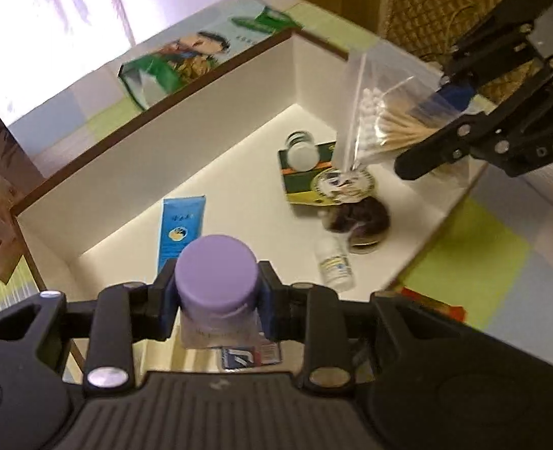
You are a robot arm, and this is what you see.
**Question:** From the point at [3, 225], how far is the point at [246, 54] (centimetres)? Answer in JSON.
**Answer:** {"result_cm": 31.3}

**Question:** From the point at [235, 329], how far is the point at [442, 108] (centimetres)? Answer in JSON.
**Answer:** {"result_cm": 16.7}

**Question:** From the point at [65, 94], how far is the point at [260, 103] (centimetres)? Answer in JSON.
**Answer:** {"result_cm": 32.3}

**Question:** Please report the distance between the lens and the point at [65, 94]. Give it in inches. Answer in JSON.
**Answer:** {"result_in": 19.5}

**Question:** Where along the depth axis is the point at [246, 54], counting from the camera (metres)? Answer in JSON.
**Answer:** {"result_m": 0.348}

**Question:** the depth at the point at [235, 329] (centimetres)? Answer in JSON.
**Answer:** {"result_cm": 13.1}

